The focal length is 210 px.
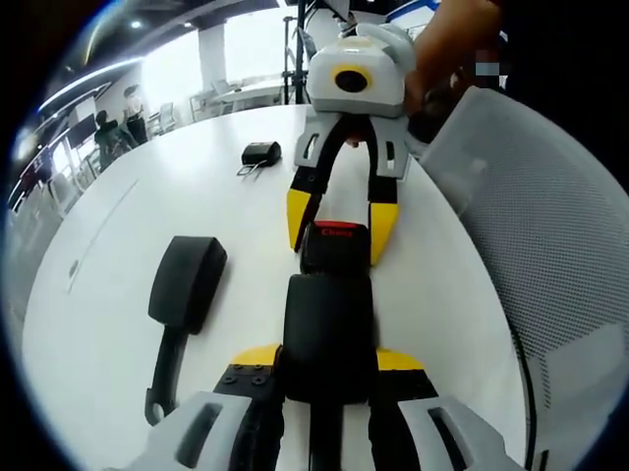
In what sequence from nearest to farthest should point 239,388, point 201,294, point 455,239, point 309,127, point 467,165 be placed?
point 239,388 → point 201,294 → point 309,127 → point 455,239 → point 467,165

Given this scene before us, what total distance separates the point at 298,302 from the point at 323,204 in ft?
0.42

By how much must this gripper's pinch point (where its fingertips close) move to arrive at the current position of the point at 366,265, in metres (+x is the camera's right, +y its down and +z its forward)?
(0.028, -0.047, 0.034)

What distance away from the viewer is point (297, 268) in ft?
0.53

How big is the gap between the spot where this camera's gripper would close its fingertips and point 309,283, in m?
0.04

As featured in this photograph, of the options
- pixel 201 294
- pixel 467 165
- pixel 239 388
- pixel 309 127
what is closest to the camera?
pixel 239 388

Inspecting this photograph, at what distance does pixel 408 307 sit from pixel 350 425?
0.306 ft

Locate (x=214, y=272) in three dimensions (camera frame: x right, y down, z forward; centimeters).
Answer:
(-8.4, 1.8, 14.4)

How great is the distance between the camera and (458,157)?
0.772ft

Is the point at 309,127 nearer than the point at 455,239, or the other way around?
the point at 309,127

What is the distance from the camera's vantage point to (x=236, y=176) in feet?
0.82

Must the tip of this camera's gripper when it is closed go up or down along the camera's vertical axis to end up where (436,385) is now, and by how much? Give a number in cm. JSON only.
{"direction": "down", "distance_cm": 3.4}

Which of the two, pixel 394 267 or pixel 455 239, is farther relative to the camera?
pixel 455 239

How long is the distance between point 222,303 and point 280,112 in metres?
0.55

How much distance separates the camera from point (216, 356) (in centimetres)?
11.4

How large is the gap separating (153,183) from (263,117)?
334 mm

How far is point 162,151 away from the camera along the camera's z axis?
1.180 ft

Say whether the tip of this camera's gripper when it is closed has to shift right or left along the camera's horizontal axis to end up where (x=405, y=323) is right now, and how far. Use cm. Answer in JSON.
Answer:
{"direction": "right", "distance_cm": 5.5}

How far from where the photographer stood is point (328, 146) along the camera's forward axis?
0.549ft

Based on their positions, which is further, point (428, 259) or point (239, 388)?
point (428, 259)

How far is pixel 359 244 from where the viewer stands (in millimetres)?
146

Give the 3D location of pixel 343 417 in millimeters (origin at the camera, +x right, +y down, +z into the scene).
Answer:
(12, 100, 94)

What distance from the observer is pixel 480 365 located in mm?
107

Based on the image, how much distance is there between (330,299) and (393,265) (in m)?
0.08

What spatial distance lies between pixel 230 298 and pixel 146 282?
0.10 meters

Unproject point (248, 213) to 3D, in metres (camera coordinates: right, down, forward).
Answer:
(-0.077, -0.037, 0.202)

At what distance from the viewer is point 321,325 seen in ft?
0.34
